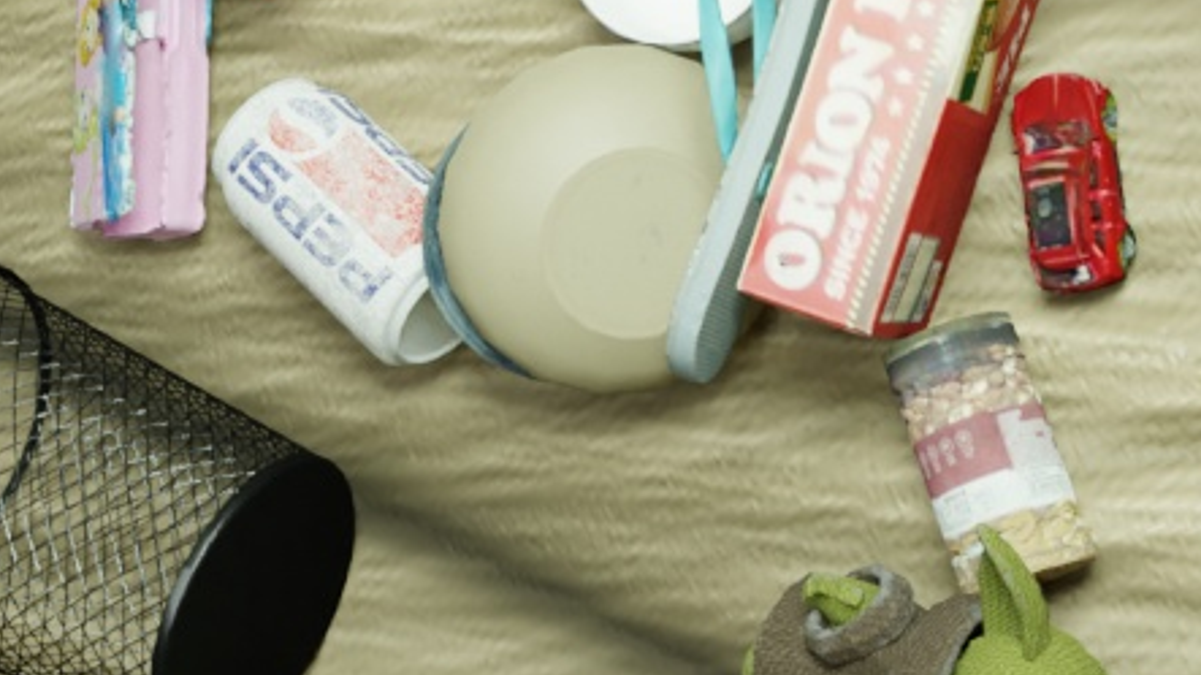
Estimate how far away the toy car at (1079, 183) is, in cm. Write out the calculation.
Edges: (1054, 72), (1089, 293)
Real span ≈ 9.1 cm
Span in the image = √((1089 - 1054)² + (293 - 72)²) = 224 px
Focal length ≈ 2490 px
Distance = focal length · real span / span in the image = 2490 · 9.1 / 224 = 101.2 cm
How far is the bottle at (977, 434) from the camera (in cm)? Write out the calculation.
Edges: (948, 321), (1043, 580)
Real span ≈ 11.2 cm
Span in the image = √((1043 - 948)² + (580 - 321)²) = 276 px
Distance = focal length · real span / span in the image = 2490 · 11.2 / 276 = 101.0 cm
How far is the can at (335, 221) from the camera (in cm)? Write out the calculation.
Edges: (231, 115), (461, 345)
Real span ≈ 15.1 cm
Span in the image = √((461 - 231)² + (345 - 115)²) = 325 px
Distance = focal length · real span / span in the image = 2490 · 15.1 / 325 = 115.7 cm
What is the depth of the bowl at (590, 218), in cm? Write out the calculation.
Edges: (588, 45), (588, 390)
Real span ≈ 14.6 cm
Span in the image = 390 - 45 = 345 px
Distance = focal length · real span / span in the image = 2490 · 14.6 / 345 = 105.4 cm
